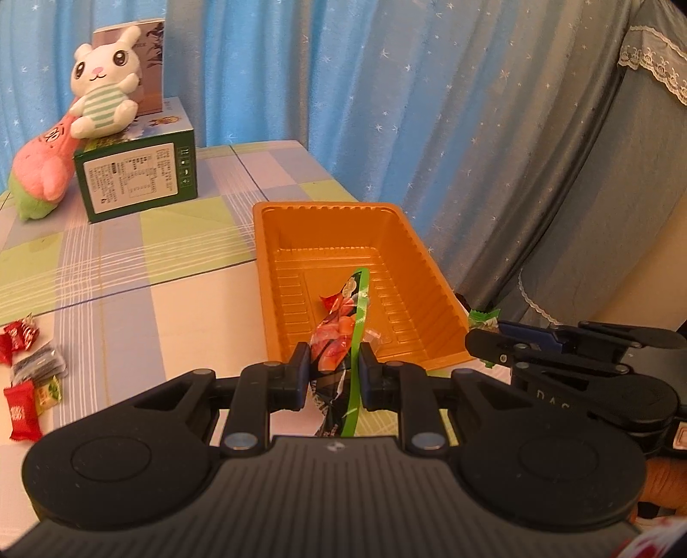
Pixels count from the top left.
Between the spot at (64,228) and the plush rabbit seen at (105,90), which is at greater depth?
The farther one is the spot at (64,228).
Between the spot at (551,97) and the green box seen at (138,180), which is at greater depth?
The farther one is the spot at (551,97).
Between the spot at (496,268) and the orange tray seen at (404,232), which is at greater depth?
The farther one is the spot at (496,268).
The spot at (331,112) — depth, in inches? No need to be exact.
Looks like 31in.
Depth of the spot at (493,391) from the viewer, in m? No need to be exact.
Roughly 0.08m.
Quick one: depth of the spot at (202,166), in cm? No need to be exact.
The camera is 60cm from the spot at (202,166).
